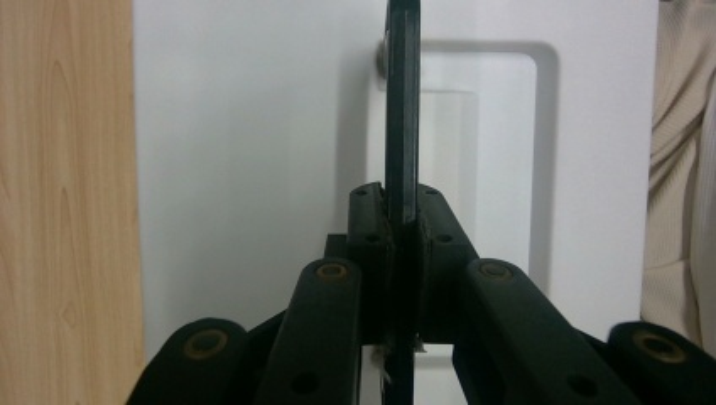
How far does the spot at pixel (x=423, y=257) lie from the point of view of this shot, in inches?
3.2 in.
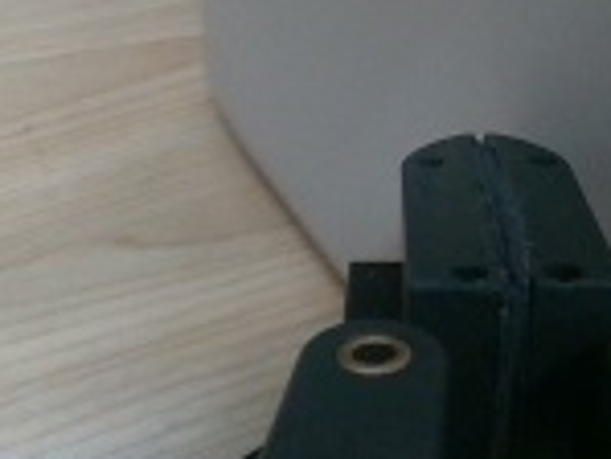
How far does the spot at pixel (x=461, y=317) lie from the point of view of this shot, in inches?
3.1 in.
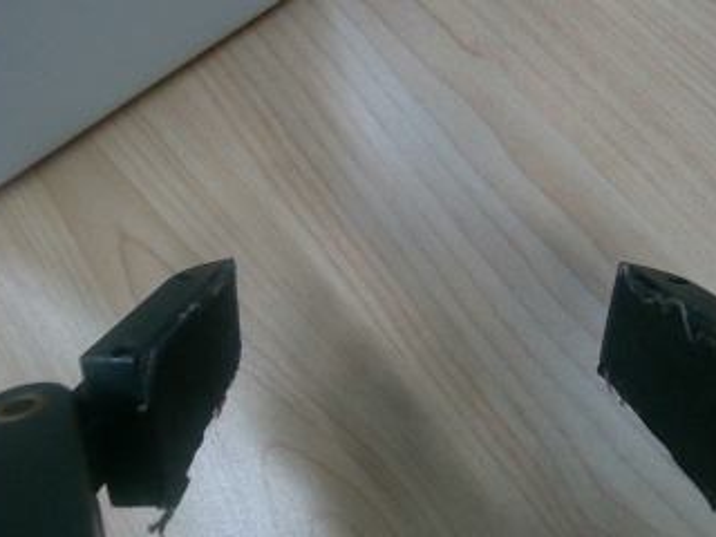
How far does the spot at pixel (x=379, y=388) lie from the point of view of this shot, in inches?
5.4 in.
